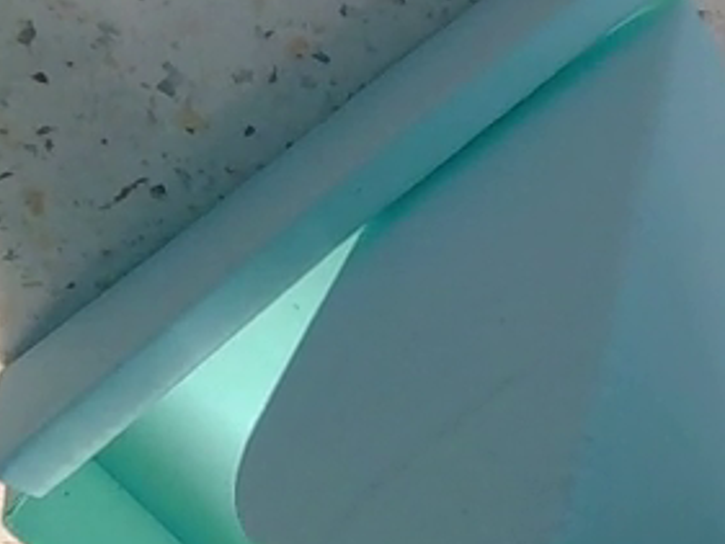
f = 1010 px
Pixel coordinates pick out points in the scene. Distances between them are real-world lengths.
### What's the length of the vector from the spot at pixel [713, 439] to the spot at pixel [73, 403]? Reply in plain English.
Best guess: 7.5 cm.

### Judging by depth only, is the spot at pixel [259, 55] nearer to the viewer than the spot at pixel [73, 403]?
no

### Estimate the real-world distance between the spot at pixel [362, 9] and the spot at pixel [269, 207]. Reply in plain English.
Estimated: 3.9 cm.

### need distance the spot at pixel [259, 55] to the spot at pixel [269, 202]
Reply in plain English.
I get 2.6 cm.

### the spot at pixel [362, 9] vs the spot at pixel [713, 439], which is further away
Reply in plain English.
I'd go with the spot at pixel [362, 9].

